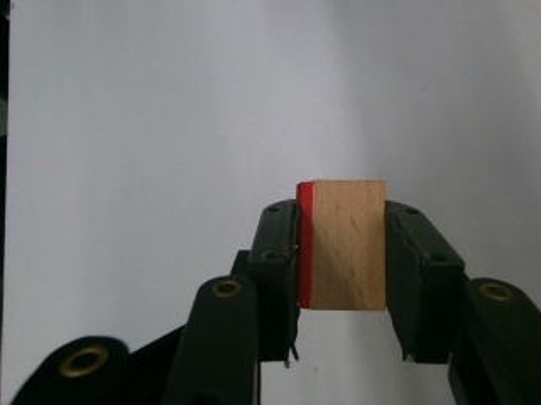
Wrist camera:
Input: Does the camera see point x=38, y=321 at a greater distance than the small wooden block at x=350, y=245? Answer yes or no.
Output: yes
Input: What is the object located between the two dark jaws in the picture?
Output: It is a wooden block with a red left side.
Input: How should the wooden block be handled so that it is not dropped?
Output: Keep a firm, even grip on its opposite sides until it is resting on a stable surface.
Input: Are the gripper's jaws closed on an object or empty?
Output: Closed on an object.
